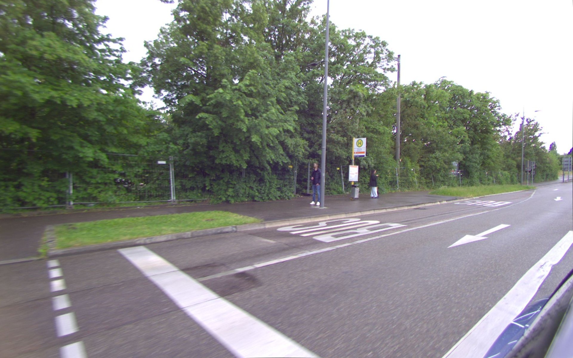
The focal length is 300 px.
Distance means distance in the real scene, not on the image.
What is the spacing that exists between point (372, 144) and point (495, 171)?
31888mm

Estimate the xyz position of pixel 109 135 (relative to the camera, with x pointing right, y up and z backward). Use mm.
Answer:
(-6963, 1560, -11912)

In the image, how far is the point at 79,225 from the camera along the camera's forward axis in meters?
7.59

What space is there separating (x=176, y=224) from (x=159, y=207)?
12.2 feet

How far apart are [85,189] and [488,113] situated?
4197 cm

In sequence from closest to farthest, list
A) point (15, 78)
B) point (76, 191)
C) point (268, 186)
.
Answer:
point (15, 78)
point (76, 191)
point (268, 186)

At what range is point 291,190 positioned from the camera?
1692 cm

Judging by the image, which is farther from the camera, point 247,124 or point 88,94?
point 247,124

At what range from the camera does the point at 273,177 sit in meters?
15.8

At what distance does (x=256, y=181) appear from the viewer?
50.0 ft

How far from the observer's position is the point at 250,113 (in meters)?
13.7

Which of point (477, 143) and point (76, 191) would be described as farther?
point (477, 143)

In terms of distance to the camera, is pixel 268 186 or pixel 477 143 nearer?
pixel 268 186

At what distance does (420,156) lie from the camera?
92.6 ft

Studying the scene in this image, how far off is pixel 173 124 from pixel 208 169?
253cm

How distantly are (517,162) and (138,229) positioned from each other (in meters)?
61.0

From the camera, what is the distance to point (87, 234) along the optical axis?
22.5 ft

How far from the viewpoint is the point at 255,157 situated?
44.3 feet

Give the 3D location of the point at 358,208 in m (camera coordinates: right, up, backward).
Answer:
(3.20, -1.34, -12.48)

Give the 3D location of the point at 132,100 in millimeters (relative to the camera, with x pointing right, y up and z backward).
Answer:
(-5400, 2582, -10672)

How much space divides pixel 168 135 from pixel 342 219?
8.84 metres

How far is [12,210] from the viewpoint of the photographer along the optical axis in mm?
9074

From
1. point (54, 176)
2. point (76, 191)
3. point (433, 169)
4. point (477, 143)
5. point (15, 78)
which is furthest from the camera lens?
point (477, 143)
